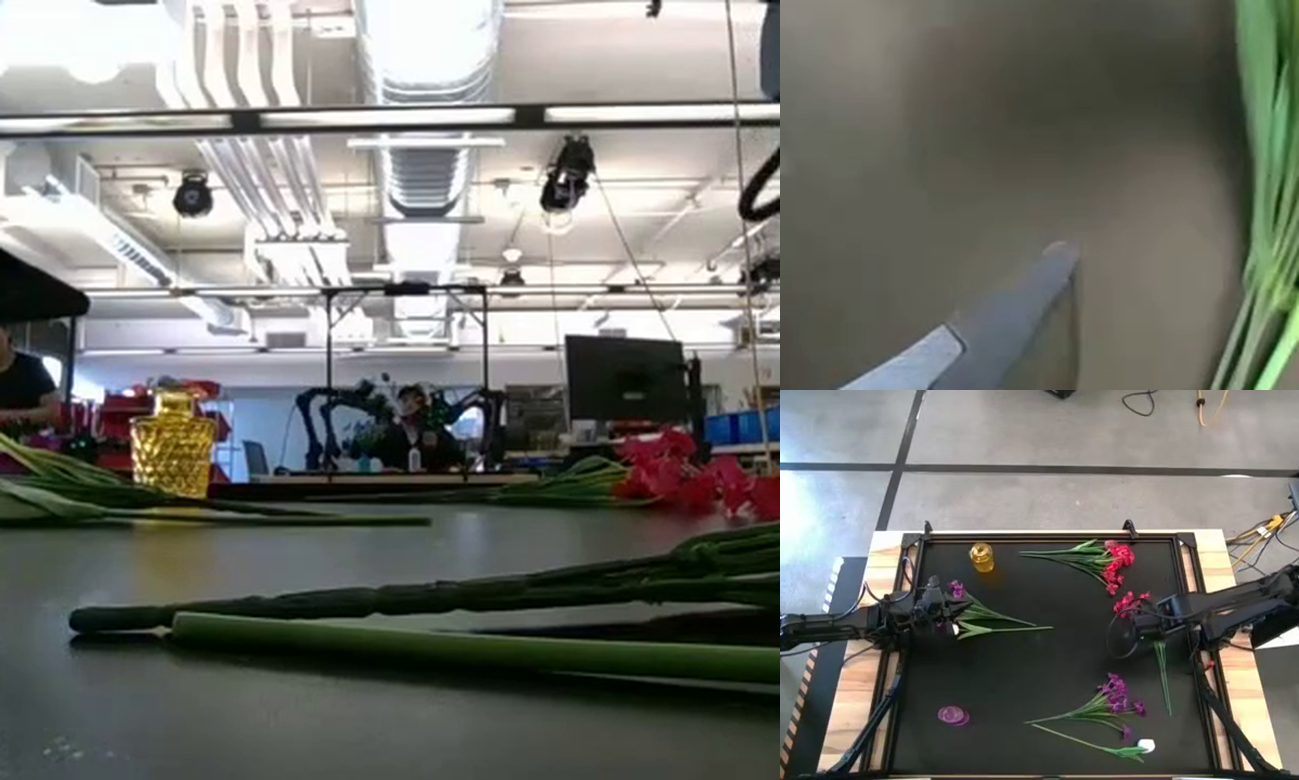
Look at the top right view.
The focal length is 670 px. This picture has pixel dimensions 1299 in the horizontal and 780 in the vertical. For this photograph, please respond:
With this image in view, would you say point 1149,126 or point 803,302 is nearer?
point 1149,126

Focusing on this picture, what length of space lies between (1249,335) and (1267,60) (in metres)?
0.076

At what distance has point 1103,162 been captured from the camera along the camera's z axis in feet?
0.563

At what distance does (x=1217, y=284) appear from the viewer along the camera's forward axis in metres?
0.177

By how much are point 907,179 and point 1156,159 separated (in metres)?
0.064

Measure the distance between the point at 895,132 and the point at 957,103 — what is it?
18mm

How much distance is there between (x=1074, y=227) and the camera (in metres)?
0.178

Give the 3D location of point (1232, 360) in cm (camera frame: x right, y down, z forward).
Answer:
(5.4, 4.6, 18.4)

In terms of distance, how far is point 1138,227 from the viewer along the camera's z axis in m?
0.175

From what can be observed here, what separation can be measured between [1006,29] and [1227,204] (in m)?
0.072

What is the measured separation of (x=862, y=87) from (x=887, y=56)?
10mm

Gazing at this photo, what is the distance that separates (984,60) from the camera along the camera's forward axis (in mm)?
168

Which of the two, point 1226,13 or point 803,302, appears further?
point 803,302

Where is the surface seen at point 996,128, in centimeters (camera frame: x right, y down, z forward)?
(-1.0, -1.7, 17.3)

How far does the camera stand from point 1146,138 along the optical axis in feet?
0.552

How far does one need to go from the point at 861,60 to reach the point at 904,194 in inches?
1.39

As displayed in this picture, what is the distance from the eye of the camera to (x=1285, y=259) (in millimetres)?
170

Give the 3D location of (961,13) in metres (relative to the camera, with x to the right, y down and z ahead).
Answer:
(-0.018, -0.044, 0.165)

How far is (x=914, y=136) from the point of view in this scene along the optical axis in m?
0.177

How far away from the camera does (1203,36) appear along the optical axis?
0.159m
